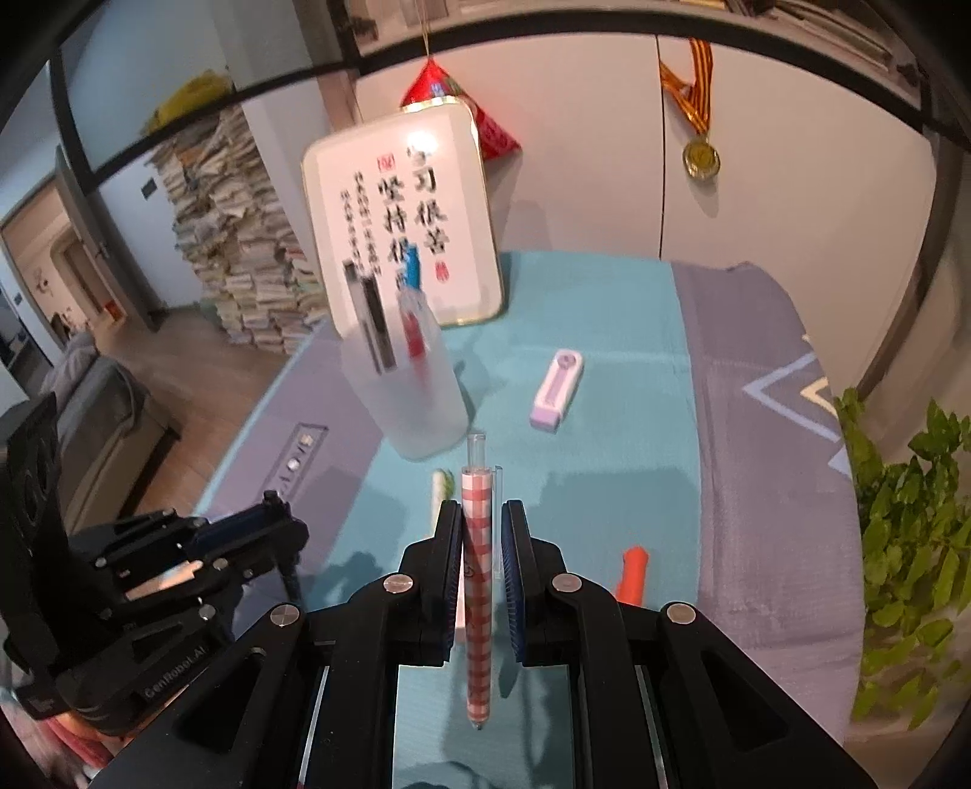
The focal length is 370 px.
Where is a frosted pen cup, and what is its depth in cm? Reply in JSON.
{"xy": [416, 403], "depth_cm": 24.0}
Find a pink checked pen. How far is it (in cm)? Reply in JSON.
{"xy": [477, 477], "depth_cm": 11.8}
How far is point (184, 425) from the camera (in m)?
1.222
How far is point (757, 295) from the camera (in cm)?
33.6
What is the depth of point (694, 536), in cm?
20.5
